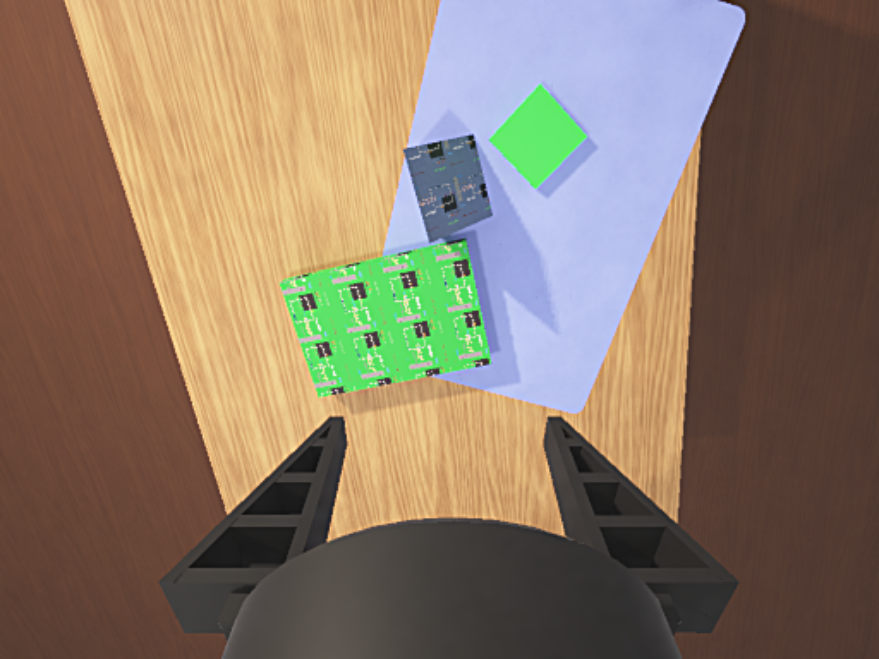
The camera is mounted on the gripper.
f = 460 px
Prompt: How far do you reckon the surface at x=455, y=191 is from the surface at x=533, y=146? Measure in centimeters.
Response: around 10 cm

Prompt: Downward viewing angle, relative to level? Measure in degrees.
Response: around 71 degrees

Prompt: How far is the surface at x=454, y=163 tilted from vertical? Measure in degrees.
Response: around 38 degrees

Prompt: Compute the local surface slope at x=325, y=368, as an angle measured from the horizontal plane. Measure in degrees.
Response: around 0 degrees

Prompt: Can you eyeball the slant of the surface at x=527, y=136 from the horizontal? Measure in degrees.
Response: around 0 degrees

